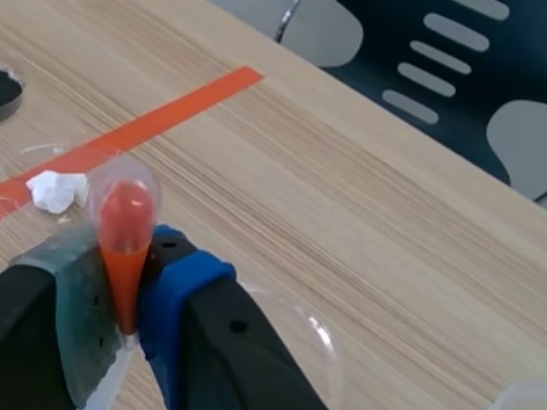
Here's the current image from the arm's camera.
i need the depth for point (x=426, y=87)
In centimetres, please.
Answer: 119.0 cm
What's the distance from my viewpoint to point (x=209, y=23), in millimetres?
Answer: 567 mm
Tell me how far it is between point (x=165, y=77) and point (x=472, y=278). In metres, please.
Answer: 0.259 m
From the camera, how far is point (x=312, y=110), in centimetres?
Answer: 51.8 cm
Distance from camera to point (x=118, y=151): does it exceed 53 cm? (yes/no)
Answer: no
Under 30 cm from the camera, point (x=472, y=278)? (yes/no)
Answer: no
